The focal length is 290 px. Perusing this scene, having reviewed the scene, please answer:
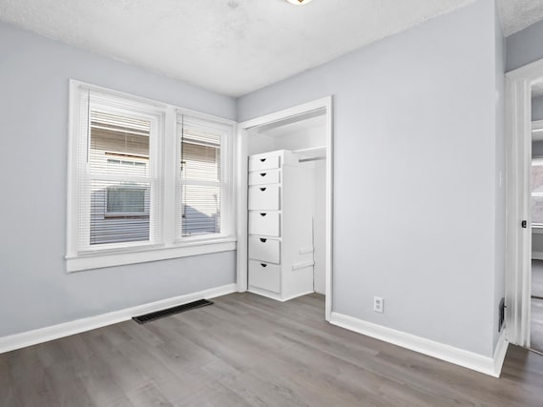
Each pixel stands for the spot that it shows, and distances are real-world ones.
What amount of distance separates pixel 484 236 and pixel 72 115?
333 cm

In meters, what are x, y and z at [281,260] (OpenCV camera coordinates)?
(0.12, 0.67, 3.43)

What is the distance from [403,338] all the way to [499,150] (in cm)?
158

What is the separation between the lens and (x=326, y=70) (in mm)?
2924

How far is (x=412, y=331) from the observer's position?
7.62ft

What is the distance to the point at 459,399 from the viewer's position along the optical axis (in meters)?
1.69

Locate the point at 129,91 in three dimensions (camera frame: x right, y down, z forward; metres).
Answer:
(-1.42, -1.12, 2.86)

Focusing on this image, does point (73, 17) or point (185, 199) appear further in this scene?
point (185, 199)

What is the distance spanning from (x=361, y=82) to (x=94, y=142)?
99.7 inches

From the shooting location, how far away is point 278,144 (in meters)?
4.79

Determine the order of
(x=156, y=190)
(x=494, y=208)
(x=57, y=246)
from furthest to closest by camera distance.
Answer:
(x=156, y=190) > (x=57, y=246) > (x=494, y=208)

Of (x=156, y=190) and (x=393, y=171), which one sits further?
(x=156, y=190)

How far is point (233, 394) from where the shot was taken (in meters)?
1.71

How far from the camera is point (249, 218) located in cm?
386

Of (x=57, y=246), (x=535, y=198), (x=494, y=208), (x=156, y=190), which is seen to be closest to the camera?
(x=494, y=208)

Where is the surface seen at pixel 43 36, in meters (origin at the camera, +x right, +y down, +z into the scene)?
(-1.87, -1.37, 2.34)

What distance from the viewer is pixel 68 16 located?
212 centimetres

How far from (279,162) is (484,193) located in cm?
203

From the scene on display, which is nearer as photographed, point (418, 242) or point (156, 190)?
point (418, 242)

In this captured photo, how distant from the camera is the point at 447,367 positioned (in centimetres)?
204

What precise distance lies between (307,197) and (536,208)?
19.5ft

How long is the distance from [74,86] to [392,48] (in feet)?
8.94

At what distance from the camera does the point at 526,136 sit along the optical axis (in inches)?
95.0
